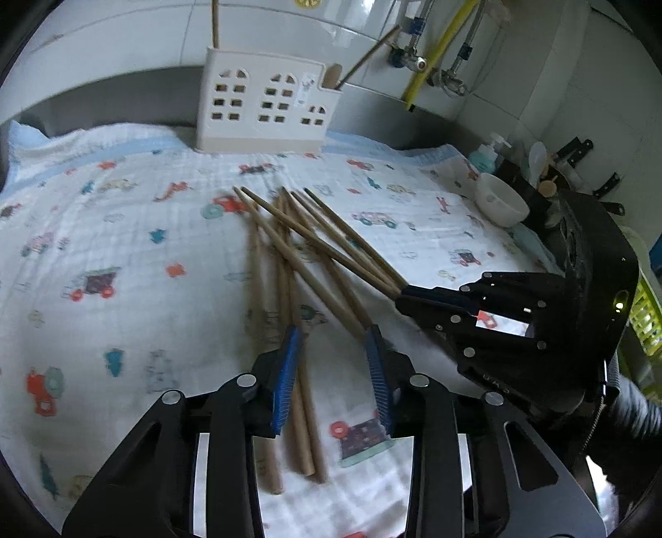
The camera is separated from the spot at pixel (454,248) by 29.6 cm.
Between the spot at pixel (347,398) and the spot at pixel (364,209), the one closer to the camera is the spot at pixel (347,398).
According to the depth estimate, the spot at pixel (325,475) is 10.3 cm from the camera.
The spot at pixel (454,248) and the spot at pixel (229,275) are 26.0 cm apart.
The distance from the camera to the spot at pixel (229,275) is 17.4 cm.
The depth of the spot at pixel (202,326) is 14.2 cm.
